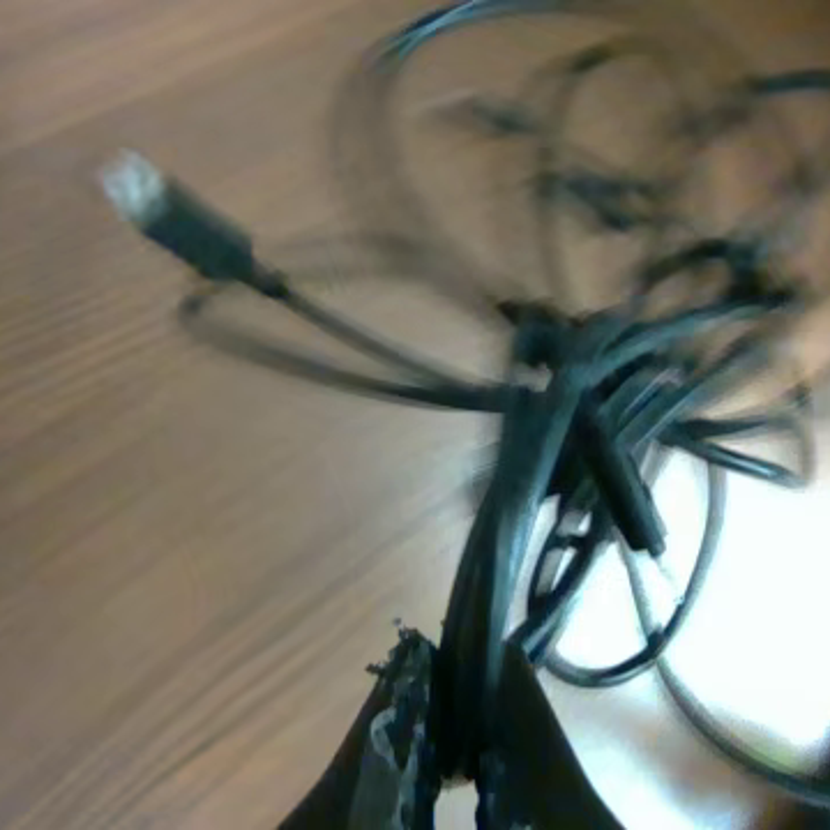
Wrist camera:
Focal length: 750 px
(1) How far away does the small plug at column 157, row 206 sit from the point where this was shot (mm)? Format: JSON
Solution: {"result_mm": 355}
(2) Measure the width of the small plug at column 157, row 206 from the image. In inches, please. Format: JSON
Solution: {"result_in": 1.1}
